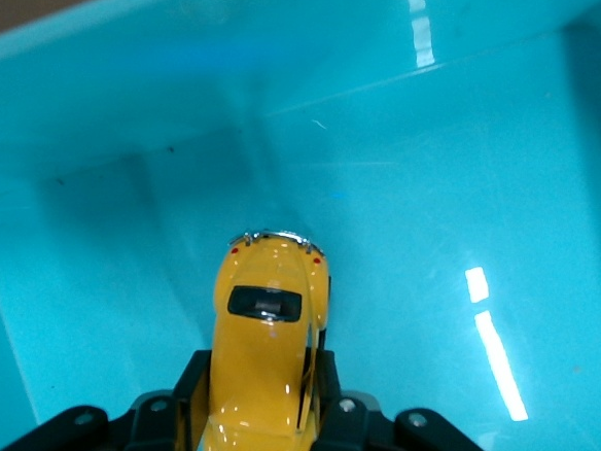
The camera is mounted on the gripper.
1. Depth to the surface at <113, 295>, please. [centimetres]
19.5
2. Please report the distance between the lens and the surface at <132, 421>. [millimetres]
111
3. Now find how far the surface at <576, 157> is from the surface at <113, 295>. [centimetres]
21.8
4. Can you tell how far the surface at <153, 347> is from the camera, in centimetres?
19.6
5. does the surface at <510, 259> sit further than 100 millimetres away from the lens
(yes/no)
yes
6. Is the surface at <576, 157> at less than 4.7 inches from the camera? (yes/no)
no
